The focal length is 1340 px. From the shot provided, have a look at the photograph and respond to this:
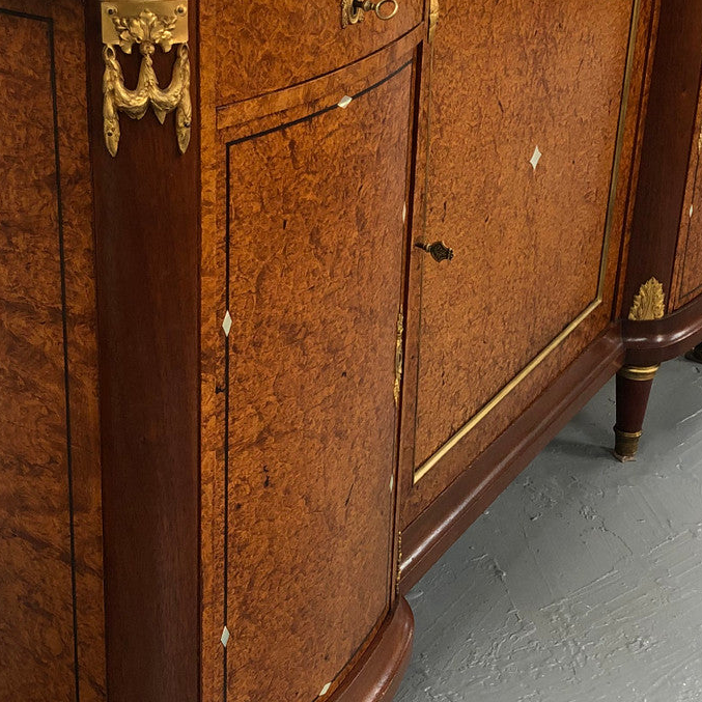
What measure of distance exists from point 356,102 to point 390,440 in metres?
0.48

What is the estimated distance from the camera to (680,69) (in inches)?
96.5

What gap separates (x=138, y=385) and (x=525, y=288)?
3.55 feet

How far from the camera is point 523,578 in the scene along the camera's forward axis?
2440mm

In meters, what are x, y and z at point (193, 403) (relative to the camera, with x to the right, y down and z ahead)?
(-0.15, 0.05, 1.27)

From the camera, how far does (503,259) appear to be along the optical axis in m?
2.09

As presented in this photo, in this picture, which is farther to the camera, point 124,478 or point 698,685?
point 698,685

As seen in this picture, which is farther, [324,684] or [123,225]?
[324,684]

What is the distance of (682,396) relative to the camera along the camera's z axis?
122 inches

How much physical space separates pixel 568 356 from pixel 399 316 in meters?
0.96

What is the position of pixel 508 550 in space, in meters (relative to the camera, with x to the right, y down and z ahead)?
(0.29, 0.37, 2.52)

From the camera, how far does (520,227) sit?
2.12 meters

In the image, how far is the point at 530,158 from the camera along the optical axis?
208cm

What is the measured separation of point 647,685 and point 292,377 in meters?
1.10

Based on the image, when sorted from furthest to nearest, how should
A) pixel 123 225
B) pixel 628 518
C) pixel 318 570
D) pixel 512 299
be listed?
pixel 628 518 > pixel 512 299 > pixel 318 570 > pixel 123 225

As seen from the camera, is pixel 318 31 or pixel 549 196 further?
pixel 549 196

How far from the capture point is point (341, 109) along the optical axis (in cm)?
133

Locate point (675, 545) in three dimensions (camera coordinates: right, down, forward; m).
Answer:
(0.61, 0.36, 2.56)

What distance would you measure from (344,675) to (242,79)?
816 mm

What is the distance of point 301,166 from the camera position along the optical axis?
1299mm

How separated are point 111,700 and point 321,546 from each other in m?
0.29

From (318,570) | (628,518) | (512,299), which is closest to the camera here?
(318,570)

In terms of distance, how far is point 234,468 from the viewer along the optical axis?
136 cm
